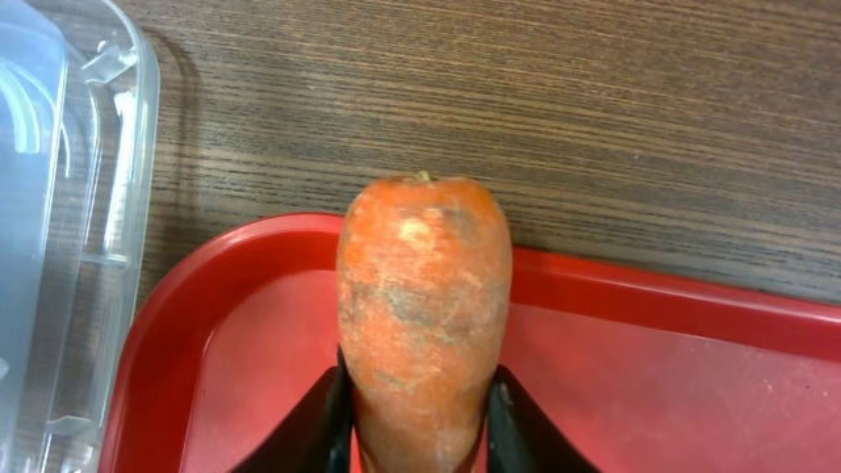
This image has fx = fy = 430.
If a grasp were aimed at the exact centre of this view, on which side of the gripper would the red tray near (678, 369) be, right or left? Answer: right
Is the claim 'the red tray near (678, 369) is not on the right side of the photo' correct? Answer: no
